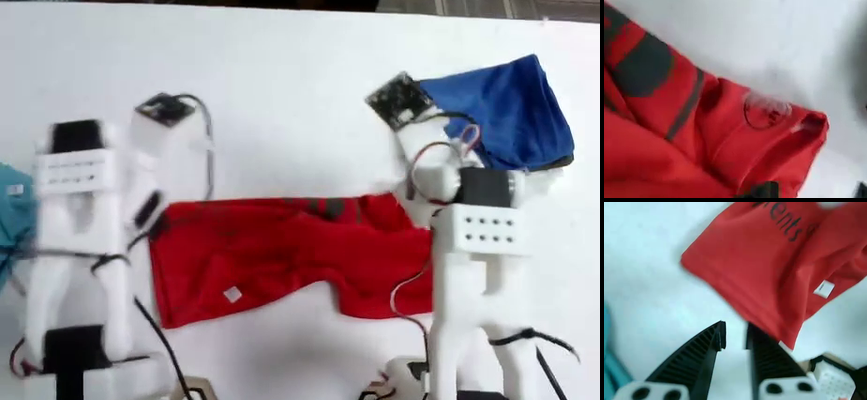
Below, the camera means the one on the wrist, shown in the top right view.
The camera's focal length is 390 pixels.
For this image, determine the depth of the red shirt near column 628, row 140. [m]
0.201 m.

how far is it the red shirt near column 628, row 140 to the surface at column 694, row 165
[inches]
1.3 in.

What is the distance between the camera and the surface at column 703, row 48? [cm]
22.8 cm.

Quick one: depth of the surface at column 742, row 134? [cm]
21.6 cm.

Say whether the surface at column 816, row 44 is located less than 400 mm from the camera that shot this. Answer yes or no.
Yes.

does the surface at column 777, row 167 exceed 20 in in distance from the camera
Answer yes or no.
No.

